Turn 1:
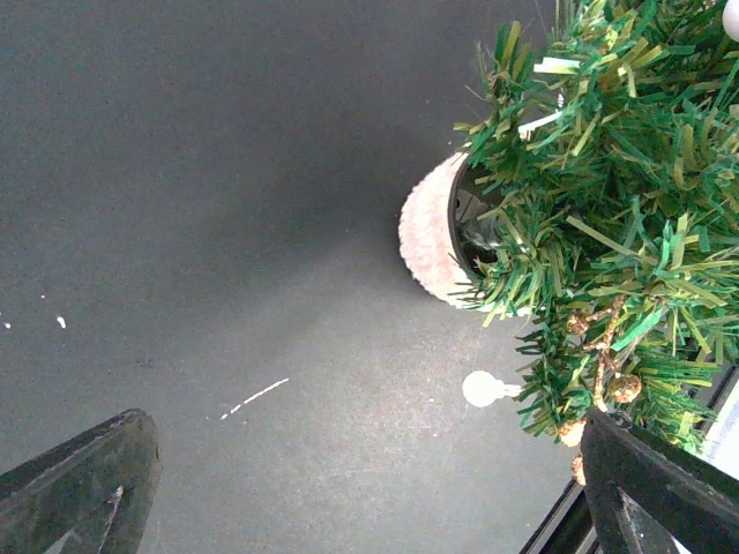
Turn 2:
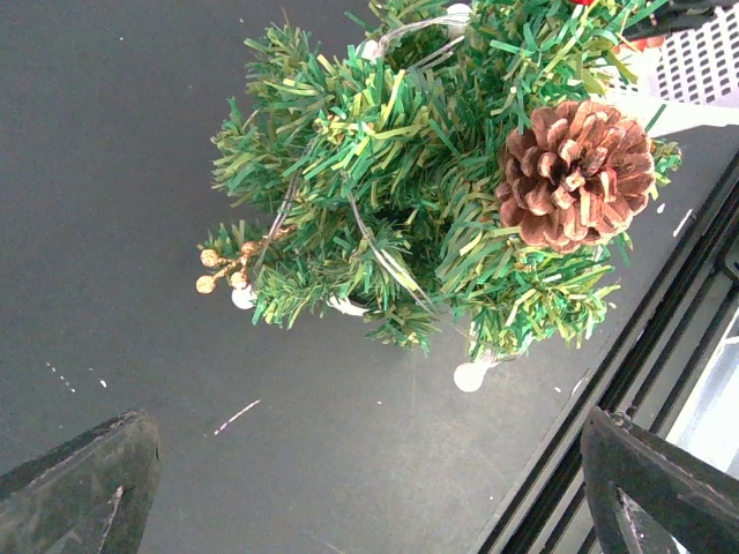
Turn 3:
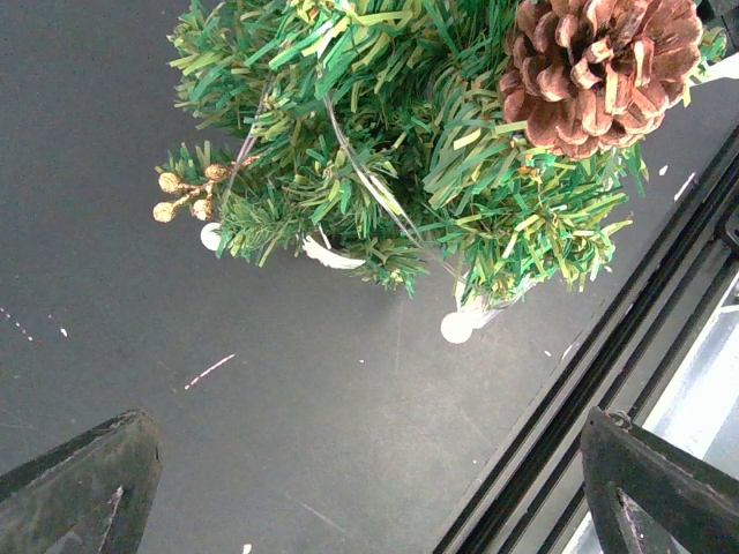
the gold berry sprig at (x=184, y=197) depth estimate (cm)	19.6
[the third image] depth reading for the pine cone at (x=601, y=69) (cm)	9.9
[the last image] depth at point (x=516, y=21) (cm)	11.0
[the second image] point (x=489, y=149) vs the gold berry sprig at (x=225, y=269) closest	point (x=489, y=149)
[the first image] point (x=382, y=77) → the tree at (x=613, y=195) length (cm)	21.3
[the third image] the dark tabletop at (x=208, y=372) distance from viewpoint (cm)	33.3
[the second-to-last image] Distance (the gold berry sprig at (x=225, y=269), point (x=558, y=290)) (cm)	15.4
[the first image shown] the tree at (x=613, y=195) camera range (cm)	12.5
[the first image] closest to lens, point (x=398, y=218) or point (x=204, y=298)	point (x=204, y=298)
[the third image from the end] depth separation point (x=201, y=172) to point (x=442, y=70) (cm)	7.4
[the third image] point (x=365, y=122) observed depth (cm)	17.3
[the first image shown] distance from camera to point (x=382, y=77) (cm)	29.8
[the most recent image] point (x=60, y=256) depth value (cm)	31.9
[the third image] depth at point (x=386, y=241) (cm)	18.1
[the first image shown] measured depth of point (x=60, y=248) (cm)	21.5
